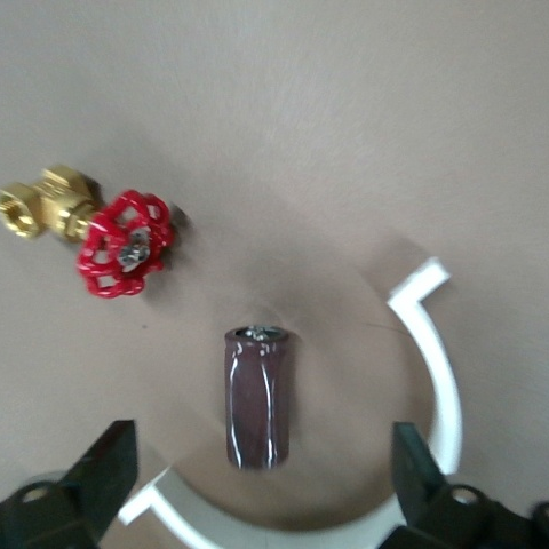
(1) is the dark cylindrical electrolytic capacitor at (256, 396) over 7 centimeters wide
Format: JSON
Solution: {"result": false}
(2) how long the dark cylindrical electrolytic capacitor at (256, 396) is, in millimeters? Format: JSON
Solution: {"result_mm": 65}
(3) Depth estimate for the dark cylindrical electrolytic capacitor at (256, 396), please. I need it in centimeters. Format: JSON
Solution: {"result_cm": 20.0}
